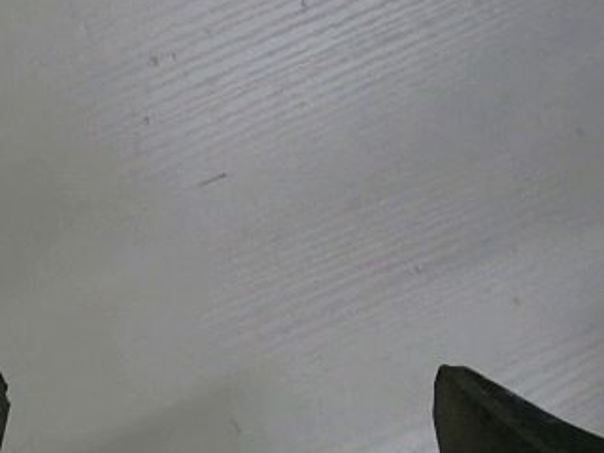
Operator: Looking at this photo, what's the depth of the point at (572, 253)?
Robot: 0.290 metres.
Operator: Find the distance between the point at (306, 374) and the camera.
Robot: 0.264 metres.
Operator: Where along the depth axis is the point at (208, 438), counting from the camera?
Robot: 0.256 metres.
